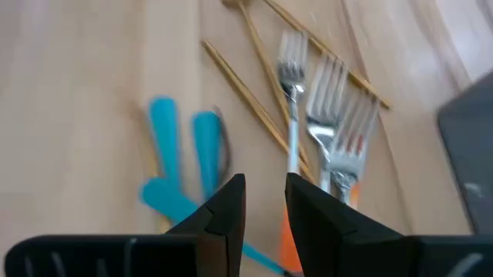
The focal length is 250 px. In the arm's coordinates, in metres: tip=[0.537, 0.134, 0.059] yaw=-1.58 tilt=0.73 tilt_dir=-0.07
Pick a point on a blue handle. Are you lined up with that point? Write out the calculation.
Blue handle: pixel (163, 111)
Spot straight below the gripper: (255, 201)
Offset right in the picture ≈ -0.068 m
Offset up in the picture ≈ 0.063 m
Picture right, in the arm's axes = (cos(yaw), sin(yaw)) = (cos(-1.58), sin(-1.58)) = (-0.009, -1.000)
Picture up, in the arm's axes = (-sin(yaw), cos(yaw)) = (1.000, -0.009)
Move = offset right × picture right + offset up × picture up = -0.068 × (-0.009, -1.000) + 0.063 × (1.000, -0.009) = (0.064, 0.067) m
New position = tip + move = (0.537, 0.134) + (0.064, 0.067) = (0.601, 0.201) m
Distance to move = √(0.064² + 0.067²) = 0.093 m
Lined up (within 0.02 m)? 0.093 ≥ 0.02, so no
